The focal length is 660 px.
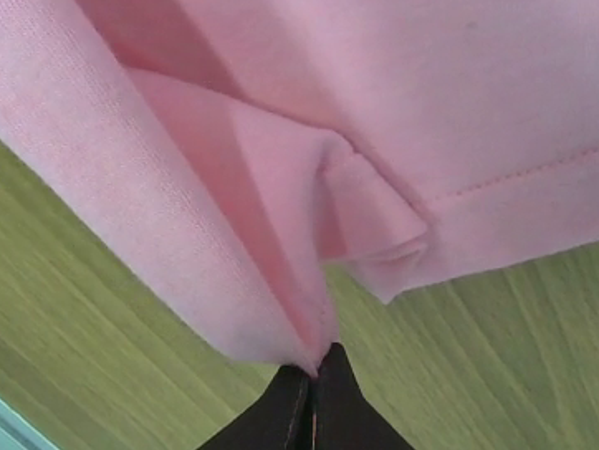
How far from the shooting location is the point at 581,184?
14.3cm

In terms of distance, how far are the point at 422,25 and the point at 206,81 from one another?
0.050m

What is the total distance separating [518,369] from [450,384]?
2.1 centimetres

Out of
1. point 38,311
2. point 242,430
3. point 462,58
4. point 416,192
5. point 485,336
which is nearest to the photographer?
point 242,430

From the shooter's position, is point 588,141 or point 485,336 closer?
point 588,141

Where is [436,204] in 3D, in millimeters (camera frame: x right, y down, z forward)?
(33, -5, 156)

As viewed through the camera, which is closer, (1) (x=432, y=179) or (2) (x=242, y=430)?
(2) (x=242, y=430)

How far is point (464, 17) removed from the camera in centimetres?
12.8

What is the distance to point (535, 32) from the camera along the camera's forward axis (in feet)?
0.416

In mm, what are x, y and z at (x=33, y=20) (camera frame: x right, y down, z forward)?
(-52, -40, 134)

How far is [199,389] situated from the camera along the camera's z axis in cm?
22.3

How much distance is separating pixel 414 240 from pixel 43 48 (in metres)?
0.092

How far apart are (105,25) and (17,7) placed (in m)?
0.019

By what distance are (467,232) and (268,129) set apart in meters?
0.054

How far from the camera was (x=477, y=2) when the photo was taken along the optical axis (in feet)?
0.414

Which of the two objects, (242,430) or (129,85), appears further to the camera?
(129,85)

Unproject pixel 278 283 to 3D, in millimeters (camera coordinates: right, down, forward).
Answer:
(-4, 13, 148)

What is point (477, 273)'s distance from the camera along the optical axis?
0.544 ft

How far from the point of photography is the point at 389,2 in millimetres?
130

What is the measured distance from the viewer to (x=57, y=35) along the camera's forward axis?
134mm

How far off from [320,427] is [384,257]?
0.253 feet

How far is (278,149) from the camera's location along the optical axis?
0.149 metres

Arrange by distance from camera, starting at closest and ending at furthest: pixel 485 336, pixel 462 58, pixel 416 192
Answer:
pixel 462 58
pixel 416 192
pixel 485 336
